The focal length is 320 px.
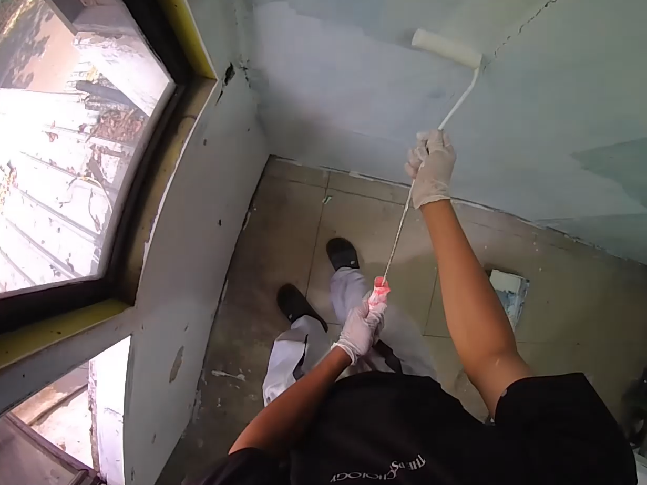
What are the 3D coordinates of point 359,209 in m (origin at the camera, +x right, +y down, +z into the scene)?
(0.167, -0.153, 1.498)

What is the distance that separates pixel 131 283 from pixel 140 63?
2.072ft

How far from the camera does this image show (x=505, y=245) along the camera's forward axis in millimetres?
1544

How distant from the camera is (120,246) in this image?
56.2 cm

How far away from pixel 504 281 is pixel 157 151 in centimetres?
165.7

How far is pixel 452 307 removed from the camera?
438 millimetres

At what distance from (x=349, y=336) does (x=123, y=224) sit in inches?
19.47

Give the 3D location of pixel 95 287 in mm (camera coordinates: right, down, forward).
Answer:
(-478, 85, 541)

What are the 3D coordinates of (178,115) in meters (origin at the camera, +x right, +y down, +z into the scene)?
(-0.318, -0.269, 0.605)

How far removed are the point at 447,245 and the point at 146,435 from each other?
0.996 metres

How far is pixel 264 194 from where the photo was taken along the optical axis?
143.1cm

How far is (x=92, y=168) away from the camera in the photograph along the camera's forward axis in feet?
5.238

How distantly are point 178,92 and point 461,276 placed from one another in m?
0.635

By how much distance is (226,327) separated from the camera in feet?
4.671

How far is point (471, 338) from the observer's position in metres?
0.402

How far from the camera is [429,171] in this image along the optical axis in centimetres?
46.0

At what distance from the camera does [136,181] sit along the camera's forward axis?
1.829 ft

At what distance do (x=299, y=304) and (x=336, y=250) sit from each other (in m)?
0.292
